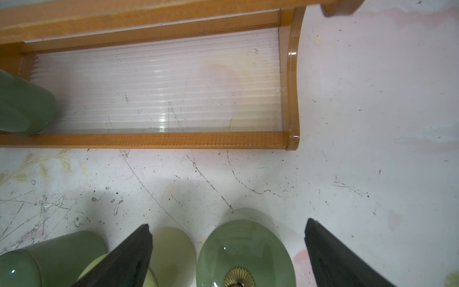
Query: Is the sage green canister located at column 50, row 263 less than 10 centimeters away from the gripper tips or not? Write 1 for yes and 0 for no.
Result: 0
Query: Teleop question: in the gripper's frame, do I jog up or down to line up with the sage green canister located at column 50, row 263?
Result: down
